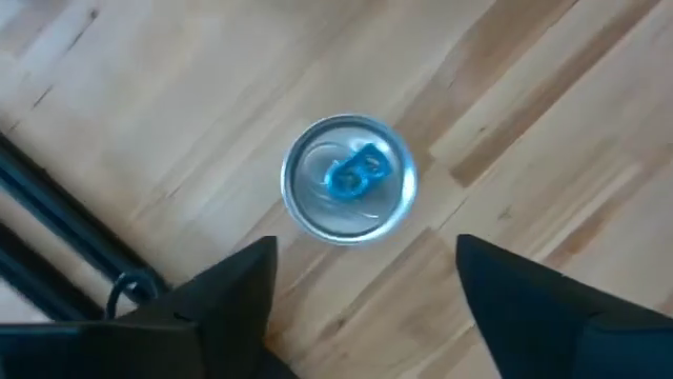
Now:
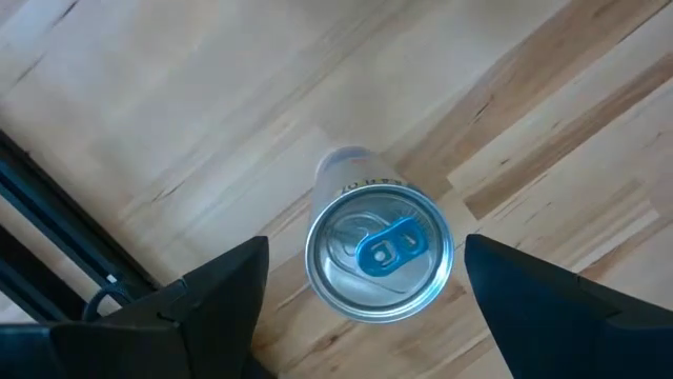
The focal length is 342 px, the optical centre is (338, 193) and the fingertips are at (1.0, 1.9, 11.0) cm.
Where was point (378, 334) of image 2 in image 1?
[384, 312]
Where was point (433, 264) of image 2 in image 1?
[398, 186]
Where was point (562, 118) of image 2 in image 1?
[527, 85]
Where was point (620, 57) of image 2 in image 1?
[572, 23]
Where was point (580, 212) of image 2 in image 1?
[562, 172]
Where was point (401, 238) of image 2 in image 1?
[365, 162]
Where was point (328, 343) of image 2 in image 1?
[336, 328]
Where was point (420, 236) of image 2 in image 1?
[382, 159]
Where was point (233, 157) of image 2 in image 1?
[228, 154]
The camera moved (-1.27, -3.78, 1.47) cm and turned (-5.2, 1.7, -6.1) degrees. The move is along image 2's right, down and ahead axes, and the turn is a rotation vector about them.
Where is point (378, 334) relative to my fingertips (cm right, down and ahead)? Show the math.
Same point in image 1: (384, 312)
Lens distortion: small
Corrected for the turn = (384, 312) rotated by (5.2, -1.7, 6.1) degrees = (362, 281)
Parallax in y = 281 - 334 = -53 px
Pixels from centre = 281 - 193 = 88 px
Depth = (focal length * move down - pixels from centre * move ahead) / parallax = (342 * (-3.78) - 88 * 1.47) / (-53) = (-1292.76 - 129.36) / (-53) = -1422.12 / (-53) = 26.8 cm
Right of the camera = (x - centre x) * depth / focal length = (378 - 338) * 26.8 / 342 = 3.1 cm
Down from the camera = (y - centre y) * depth / focal length = (334 - 193) * 26.8 / 342 = 11.0 cm
From the fingertips = (right, down, depth) - fingertips = (3.1, 11.0, 26.8) - (1.0, 1.9, 11.0) = (2.1, 9.1, 15.8) cm
Between the fingers? no
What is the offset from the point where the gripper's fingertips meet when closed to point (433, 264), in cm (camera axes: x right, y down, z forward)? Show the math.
Same point in image 1: (398, 186)
Lens distortion: small
Corrected for the turn = (398, 186) rotated by (5.2, -1.7, 6.1) degrees = (390, 161)
Parallax in y = 161 - 264 = -103 px
Pixels from centre = 161 - 193 = -32 px
Depth = (focal length * move down - pixels from centre * move ahead) / parallax = (342 * (-3.78) - (-32) * 1.47) / (-103) = (-1292.76 - (-47.04)) / (-103) = -1245.72 / (-103) = 12.1 cm
Right of the camera = (x - centre x) * depth / focal length = (433 - 338) * 12.1 / 342 = 3.4 cm
Down from the camera = (y - centre y) * depth / focal length = (264 - 193) * 12.1 / 342 = 2.5 cm
From the fingertips = (right, down, depth) - fingertips = (3.4, 2.5, 12.1) - (1.0, 1.9, 11.0) = (2.4, 0.6, 1.1) cm
Between the fingers? maybe
